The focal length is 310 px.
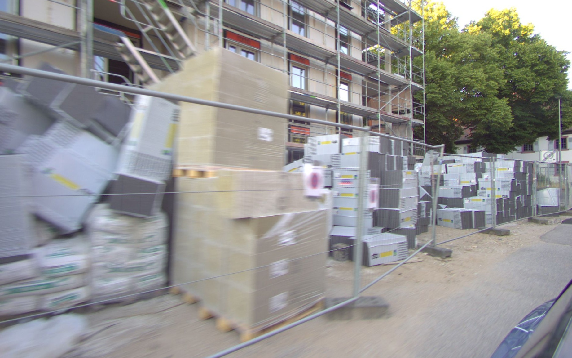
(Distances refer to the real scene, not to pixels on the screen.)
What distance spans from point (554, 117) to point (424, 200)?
111ft

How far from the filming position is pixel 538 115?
112ft

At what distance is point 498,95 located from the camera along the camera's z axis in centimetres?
3101

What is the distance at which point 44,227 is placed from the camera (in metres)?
3.54

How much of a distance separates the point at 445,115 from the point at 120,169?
26685 millimetres

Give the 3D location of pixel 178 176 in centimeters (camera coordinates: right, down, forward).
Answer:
(-141, -3, 398)

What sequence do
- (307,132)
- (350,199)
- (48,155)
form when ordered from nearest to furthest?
(48,155)
(350,199)
(307,132)

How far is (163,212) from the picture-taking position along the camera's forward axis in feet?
13.5

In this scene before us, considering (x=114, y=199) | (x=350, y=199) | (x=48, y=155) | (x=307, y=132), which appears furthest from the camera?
(x=307, y=132)

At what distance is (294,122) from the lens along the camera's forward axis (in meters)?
12.7

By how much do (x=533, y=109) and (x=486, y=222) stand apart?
29.3 m

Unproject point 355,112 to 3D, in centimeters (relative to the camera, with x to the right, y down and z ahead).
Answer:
(342, -316, 1526)

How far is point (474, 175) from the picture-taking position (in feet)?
37.5

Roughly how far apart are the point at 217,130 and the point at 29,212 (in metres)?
2.02

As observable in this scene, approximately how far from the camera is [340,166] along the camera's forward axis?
733 centimetres

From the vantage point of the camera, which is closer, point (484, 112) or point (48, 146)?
point (48, 146)

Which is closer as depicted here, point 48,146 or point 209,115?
point 209,115

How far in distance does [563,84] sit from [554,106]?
514cm

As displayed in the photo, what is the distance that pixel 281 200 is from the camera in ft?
9.85

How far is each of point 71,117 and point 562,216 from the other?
14742 mm

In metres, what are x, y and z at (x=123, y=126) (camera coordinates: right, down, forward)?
(-2.26, -0.70, 4.21)

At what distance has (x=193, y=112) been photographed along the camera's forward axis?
147 inches

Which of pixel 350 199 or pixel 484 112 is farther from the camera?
pixel 484 112
